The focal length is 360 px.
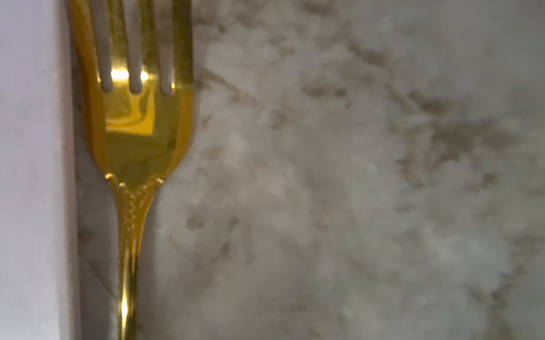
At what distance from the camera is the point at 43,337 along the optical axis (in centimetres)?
8.4

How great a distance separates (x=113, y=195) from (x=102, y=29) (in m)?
0.04

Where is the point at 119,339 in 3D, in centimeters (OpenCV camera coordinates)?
(-4.1, 4.3, 8.8)

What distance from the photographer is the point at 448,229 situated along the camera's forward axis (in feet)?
0.32

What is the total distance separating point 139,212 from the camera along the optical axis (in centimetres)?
8.3

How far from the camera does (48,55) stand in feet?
0.24

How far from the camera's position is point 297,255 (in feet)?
0.30

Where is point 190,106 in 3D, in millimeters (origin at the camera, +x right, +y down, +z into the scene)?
(-19, -14, 81)

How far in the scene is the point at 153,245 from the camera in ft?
0.28

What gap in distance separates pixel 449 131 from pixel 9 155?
0.335 ft

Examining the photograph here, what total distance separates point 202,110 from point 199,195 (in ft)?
0.06

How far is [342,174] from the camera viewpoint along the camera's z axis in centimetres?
9.0

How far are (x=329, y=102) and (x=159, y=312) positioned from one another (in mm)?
64

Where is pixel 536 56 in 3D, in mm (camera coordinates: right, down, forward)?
(52, -21, 92)

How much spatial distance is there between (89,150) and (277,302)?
0.194 ft

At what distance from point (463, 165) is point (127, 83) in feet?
0.25

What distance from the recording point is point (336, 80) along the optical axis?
0.09 metres

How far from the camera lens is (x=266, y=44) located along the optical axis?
0.271 feet
